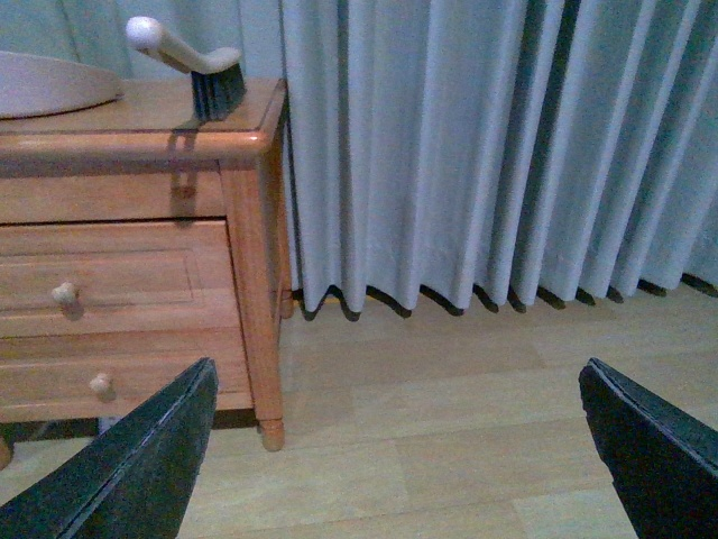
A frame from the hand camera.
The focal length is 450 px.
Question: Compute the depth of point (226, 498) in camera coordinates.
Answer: Somewhere near 65.4 centimetres.

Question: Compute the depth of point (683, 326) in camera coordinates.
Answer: Somewhere near 100.4 centimetres.

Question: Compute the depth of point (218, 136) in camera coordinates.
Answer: Somewhere near 43.8 centimetres.

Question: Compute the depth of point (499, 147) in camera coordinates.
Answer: Somewhere near 82.0 centimetres.

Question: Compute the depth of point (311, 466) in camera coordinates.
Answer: Somewhere near 70.4 centimetres.

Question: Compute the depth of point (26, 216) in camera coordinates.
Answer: Somewhere near 47.6 centimetres.

